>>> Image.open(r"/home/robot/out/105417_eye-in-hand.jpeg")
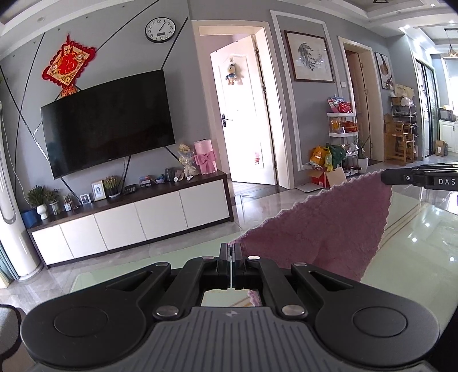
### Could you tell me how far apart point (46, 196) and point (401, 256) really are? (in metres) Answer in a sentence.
I'd say 2.49 m.

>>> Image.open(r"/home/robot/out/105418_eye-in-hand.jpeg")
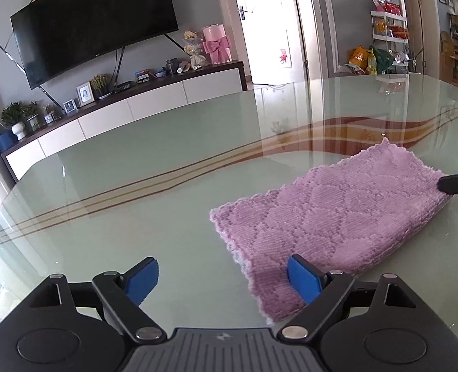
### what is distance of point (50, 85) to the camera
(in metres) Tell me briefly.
Close to 1.46 m.

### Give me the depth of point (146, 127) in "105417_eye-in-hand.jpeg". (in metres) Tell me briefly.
1.70 m or so.

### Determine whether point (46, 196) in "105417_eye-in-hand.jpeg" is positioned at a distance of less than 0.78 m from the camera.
No.

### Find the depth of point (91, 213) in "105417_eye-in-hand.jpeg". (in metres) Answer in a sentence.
I'd estimate 1.51 m.

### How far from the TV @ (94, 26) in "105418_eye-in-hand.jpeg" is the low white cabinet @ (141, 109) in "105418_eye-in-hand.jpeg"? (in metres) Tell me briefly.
Just about 0.76 m.

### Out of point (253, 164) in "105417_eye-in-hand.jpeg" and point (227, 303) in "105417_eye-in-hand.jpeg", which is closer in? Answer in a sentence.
The closer one is point (227, 303) in "105417_eye-in-hand.jpeg".

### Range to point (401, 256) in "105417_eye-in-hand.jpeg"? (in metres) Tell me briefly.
Around 0.43 m.

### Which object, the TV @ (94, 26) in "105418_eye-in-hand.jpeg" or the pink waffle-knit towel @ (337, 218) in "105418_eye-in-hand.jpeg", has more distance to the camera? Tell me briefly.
the TV

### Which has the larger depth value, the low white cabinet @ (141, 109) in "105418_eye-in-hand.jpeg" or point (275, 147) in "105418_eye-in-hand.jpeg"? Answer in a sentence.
That would be the low white cabinet @ (141, 109) in "105418_eye-in-hand.jpeg".

